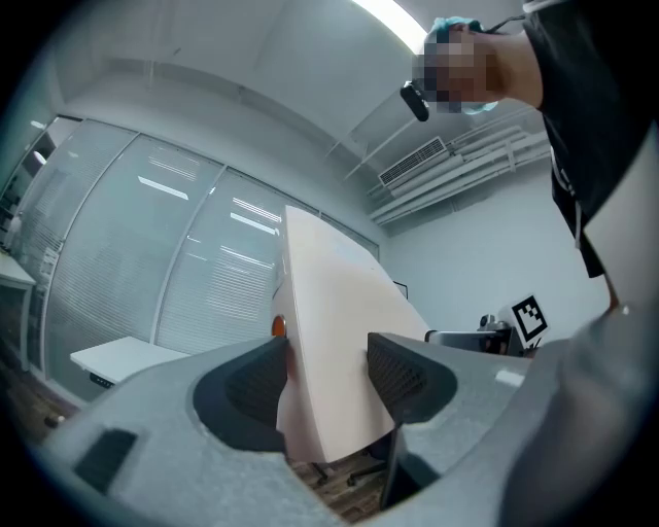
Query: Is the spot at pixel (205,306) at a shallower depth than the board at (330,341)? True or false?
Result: False
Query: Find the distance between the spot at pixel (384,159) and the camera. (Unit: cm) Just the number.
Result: 202.6
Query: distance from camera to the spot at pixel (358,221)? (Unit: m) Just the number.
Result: 2.138
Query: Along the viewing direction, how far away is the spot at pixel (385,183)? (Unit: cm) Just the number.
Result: 183.2
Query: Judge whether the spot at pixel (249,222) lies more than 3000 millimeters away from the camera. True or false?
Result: False
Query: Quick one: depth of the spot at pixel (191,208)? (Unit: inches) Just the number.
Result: 37.5
